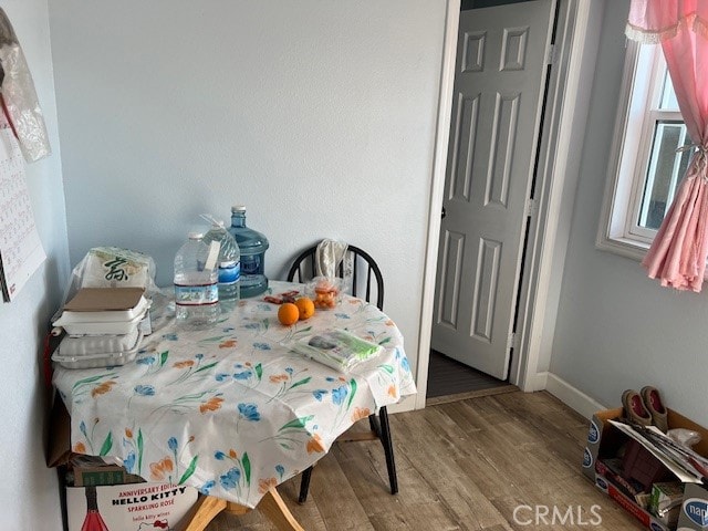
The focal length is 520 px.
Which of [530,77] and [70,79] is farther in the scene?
[530,77]

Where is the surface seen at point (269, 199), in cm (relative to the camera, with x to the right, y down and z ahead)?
(-35, -27, 215)

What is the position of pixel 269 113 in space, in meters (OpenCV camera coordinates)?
(-0.34, -0.60, 2.07)

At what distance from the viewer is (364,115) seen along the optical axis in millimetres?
2221

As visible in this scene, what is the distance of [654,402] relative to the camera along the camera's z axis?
90.1 inches

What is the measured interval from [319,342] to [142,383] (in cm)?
45

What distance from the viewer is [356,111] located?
2.20 metres

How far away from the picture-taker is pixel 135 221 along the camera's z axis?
197cm

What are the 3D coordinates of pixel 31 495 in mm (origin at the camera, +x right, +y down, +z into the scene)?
(-753, 536, 1220)

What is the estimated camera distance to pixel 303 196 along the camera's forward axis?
7.23 ft

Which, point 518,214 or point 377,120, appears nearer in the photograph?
point 377,120

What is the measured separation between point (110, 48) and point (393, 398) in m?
1.52

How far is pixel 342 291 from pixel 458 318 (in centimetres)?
135

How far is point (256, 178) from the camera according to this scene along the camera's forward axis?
83.0 inches

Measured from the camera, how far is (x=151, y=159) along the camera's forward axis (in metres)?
1.94

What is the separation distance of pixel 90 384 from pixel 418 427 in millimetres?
1698

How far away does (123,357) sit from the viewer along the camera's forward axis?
1323mm

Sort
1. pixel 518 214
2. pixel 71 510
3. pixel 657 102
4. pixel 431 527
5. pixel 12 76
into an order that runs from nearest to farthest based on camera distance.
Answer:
pixel 12 76
pixel 71 510
pixel 431 527
pixel 657 102
pixel 518 214

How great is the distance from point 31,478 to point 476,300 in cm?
242

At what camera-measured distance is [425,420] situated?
2.62 m

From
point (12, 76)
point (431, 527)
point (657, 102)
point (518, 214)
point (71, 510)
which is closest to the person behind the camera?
point (12, 76)

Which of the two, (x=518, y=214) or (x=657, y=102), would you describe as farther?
(x=518, y=214)

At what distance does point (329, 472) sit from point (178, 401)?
1206 mm
